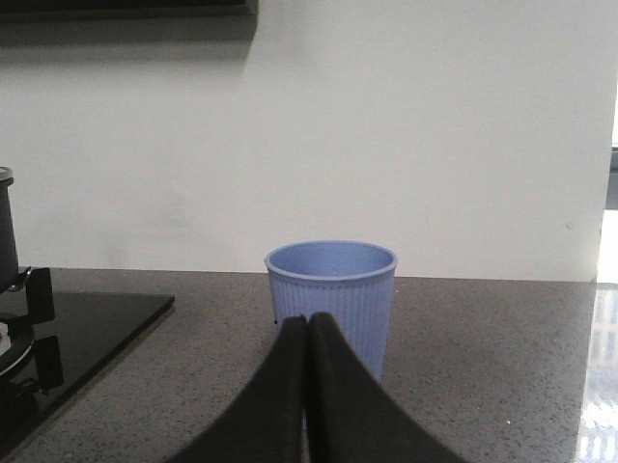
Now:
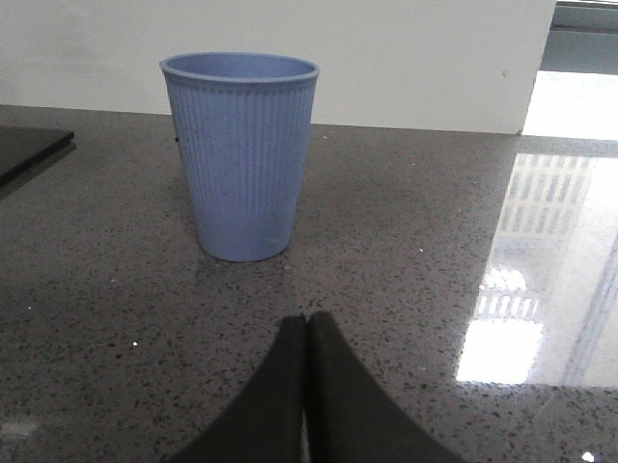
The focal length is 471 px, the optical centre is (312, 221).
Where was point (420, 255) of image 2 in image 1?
[508, 428]
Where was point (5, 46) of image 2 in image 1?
[121, 222]
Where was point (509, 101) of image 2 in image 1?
[577, 251]
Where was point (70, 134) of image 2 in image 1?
[172, 299]
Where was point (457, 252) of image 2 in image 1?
[546, 424]
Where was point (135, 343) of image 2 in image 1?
out of view
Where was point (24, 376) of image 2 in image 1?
out of view
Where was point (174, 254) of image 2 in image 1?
hidden
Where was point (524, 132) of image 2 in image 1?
[599, 280]
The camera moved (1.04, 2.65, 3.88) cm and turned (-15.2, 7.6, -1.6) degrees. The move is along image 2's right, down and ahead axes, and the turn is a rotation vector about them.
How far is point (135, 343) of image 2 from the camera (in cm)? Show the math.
Match in image 1: out of view, so can't triangulate
Estimated depth: about 21.4 cm
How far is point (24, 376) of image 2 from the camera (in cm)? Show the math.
Match in image 1: out of view, so can't triangulate
Estimated depth: about 19.4 cm
